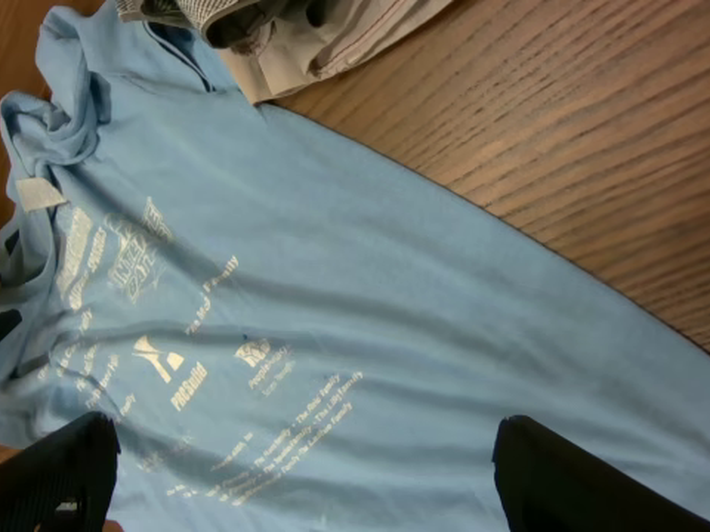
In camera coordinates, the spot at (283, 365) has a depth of 31.8cm.
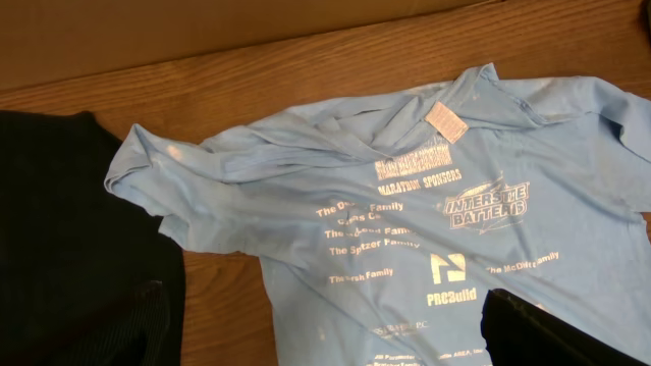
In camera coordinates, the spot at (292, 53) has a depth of 40.4cm.
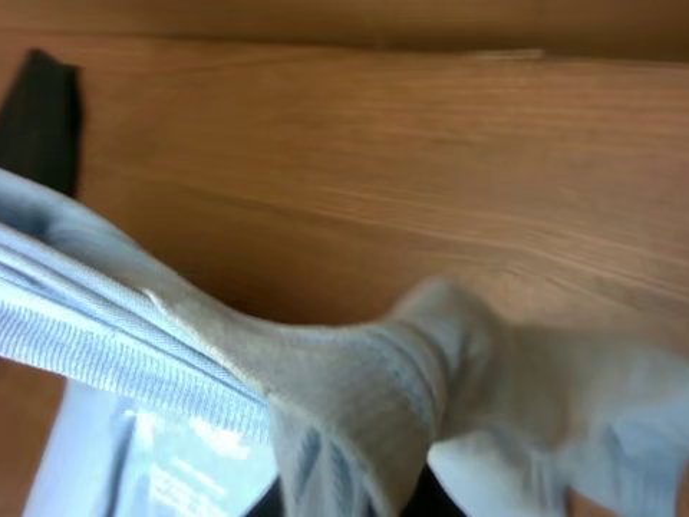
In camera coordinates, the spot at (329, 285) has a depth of 38.7cm.
